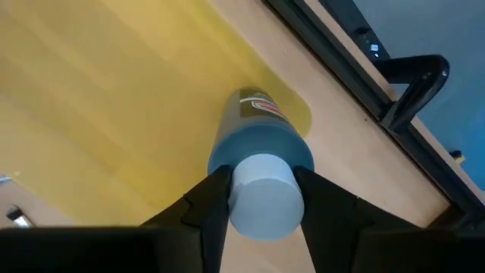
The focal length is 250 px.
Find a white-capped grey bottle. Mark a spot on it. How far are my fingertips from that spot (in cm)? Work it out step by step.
Where the fingertips would meet: pixel (265, 176), depth ~ 10.9 cm
White-capped grey bottle: pixel (260, 145), depth ~ 10.8 cm
Forward = object depth - fingertip depth = 10.8 - 10.9 = -0.1 cm
Right of the fingertips ~ -0.2 cm
Down from the fingertips ~ -1.4 cm
Straight-line distance = sqrt(forward**2 + right**2 + down**2) = sqrt((-0.1)**2 + (-0.2)**2 + (-1.4)**2) = 1.4 cm
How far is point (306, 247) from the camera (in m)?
0.29
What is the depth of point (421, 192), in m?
0.28
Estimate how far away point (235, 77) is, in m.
0.23
